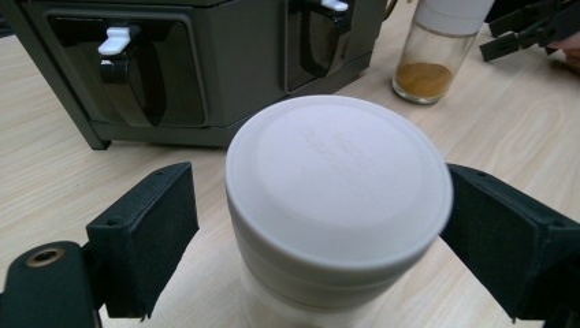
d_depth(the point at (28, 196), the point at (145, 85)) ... 3.1 cm.
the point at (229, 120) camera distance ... 20.8 cm.
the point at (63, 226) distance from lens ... 18.6 cm.
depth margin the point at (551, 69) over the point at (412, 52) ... 10.9 cm.
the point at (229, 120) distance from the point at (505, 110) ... 28.4 cm.
